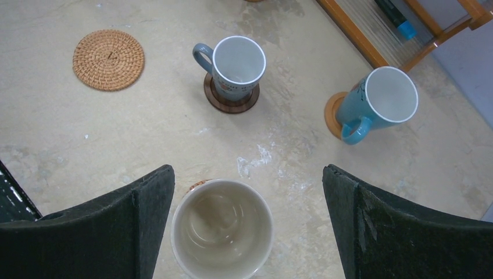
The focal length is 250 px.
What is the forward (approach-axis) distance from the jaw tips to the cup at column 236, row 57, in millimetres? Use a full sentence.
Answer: Along the tool axis, the cup at column 236, row 57 sits beyond the tool tip by 215 mm.
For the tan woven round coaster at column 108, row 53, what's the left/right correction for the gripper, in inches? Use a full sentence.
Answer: The left/right gap between the gripper fingers and the tan woven round coaster at column 108, row 53 measures 8.3 in left.
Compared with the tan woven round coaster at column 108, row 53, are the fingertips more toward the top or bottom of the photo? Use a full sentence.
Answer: The fingertips are closer to the bottom edge than the tan woven round coaster at column 108, row 53.
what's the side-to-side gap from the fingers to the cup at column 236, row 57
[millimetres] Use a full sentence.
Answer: Seen from the wrist camera, the cup at column 236, row 57 is offset from the fingertips by 17 mm left.
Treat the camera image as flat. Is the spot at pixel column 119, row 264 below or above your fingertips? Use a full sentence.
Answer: The spot at pixel column 119, row 264 appears below the fingertips in the camera image.
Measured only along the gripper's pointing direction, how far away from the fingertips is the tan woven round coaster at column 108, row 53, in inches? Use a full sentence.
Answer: Only counting the approach direction, the tan woven round coaster at column 108, row 53 is forward of the fingertip plane by 10.1 in.
